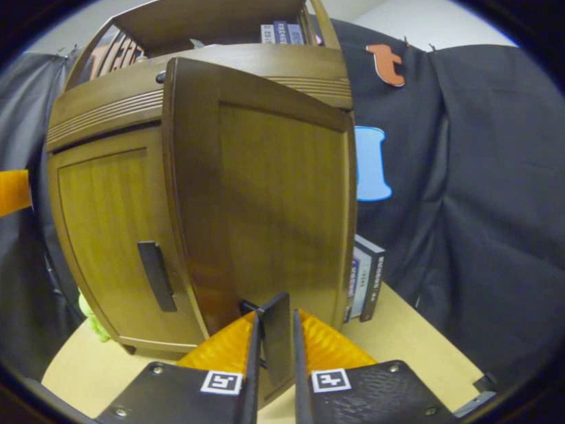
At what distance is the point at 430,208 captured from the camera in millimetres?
237

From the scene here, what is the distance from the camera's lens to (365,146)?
20.4 cm

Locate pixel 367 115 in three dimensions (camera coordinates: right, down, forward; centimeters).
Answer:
(9.5, -12.2, 20.7)

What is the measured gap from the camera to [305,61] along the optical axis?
0.259 ft

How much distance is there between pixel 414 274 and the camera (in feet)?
0.83

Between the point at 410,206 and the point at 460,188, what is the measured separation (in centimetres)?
8.0

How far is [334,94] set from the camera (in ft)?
0.27

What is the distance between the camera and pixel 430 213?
0.24 m

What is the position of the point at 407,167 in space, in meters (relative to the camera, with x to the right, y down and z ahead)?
(0.147, -0.060, 0.222)

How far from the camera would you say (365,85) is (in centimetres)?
20.3

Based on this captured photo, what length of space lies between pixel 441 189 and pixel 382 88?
6.39 inches

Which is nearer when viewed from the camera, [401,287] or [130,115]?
[130,115]

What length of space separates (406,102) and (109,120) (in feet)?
0.97

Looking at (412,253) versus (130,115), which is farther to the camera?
(412,253)

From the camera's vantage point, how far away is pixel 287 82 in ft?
0.26

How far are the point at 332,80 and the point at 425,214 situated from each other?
23.7 cm

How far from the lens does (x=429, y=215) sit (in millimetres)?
239

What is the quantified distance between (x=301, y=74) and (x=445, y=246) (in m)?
0.28

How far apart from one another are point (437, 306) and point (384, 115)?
0.29 metres

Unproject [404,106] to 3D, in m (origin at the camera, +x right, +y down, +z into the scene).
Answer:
(0.152, -0.151, 0.211)
